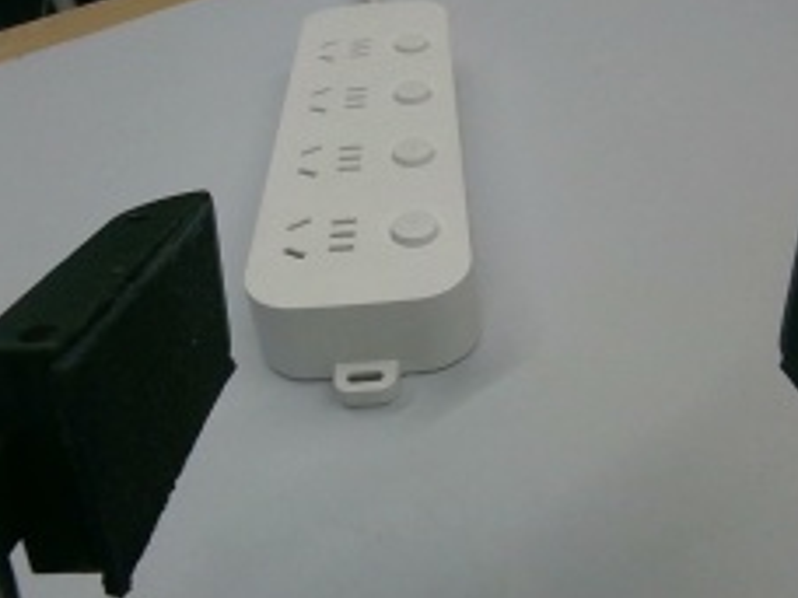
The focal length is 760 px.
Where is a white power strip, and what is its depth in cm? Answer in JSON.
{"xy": [362, 292], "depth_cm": 21.9}
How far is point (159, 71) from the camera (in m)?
0.398
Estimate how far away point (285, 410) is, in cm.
22.8
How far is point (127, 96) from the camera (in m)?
0.381
